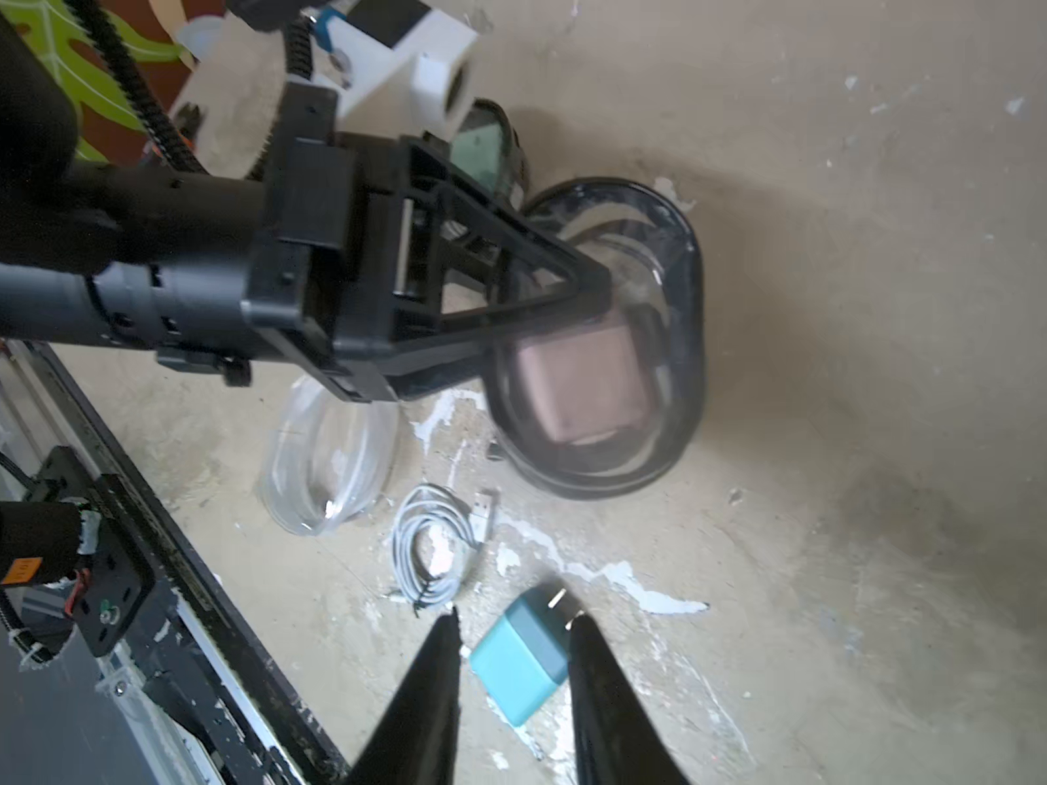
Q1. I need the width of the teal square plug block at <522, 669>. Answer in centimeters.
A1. 4.9

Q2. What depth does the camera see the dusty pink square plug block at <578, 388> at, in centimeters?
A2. 15.2

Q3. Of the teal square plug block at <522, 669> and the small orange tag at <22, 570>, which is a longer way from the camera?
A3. small orange tag

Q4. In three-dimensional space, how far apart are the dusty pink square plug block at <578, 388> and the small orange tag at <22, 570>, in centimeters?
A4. 45.6

